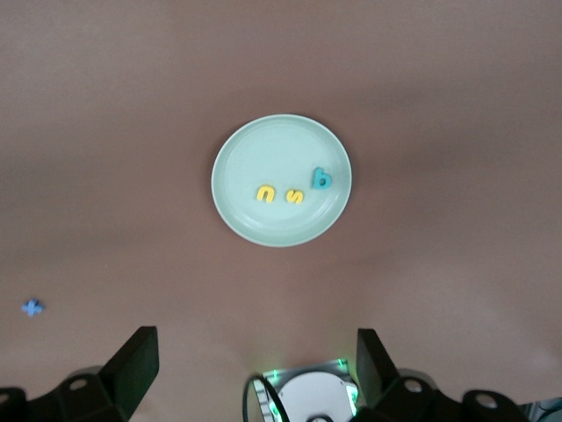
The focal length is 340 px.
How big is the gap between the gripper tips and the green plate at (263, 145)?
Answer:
around 345 mm
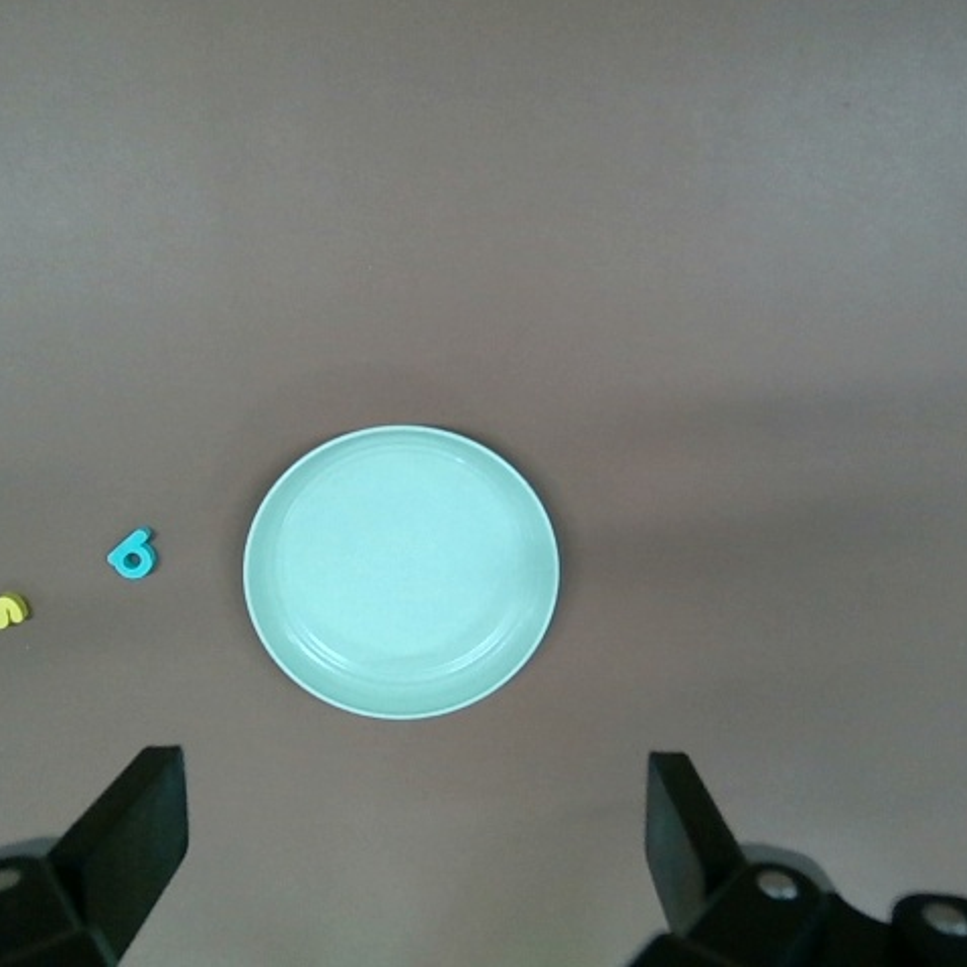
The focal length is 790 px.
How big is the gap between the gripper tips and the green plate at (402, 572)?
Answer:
around 353 mm
